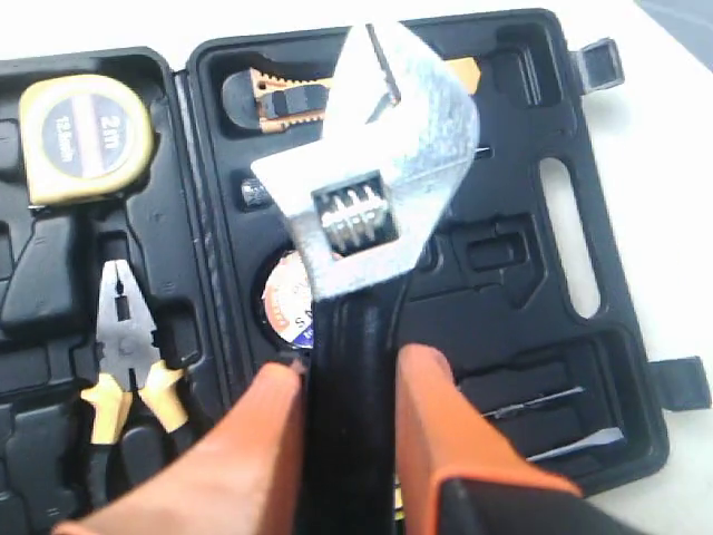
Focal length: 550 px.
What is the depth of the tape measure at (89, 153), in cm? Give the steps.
Actual size ≈ 5.9 cm
Endpoints: (79, 75), (95, 198)
Apparent size = √((95 − 79)² + (198 − 75)²) = 124 px
Distance from the camera = focal length × actual size / apparent size = 550 × 5.9 / 124 = 26.2 cm
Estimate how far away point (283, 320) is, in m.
0.270
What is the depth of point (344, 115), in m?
0.120
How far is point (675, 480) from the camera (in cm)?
32.9
